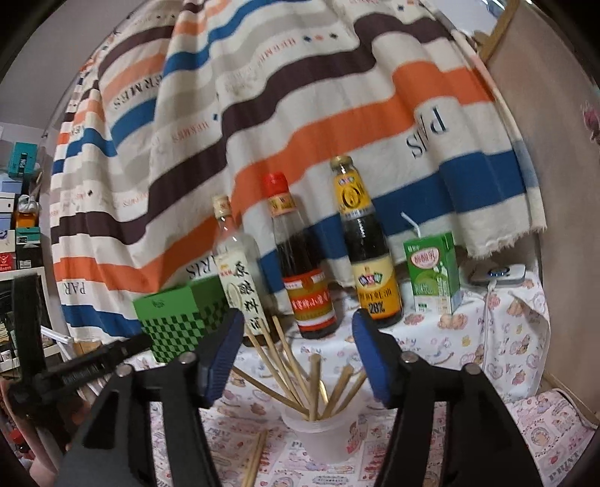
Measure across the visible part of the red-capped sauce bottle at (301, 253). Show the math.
True size ≈ 6.0 cm
Opposite edges: (278, 260), (318, 249)
Size in the image = √((318 - 278)² + (260 - 249)²) = 41 px
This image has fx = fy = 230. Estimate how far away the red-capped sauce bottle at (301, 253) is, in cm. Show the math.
Depth = focal length × true size / size in the image = 230 × 6.0 / 41 = 33.7 cm
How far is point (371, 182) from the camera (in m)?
0.32
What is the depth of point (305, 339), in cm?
33.4
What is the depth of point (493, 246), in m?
0.19
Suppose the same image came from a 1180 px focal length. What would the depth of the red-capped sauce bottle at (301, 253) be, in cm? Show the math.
Depth = focal length × true size / size in the image = 1180 × 6.0 / 41 = 172.7 cm
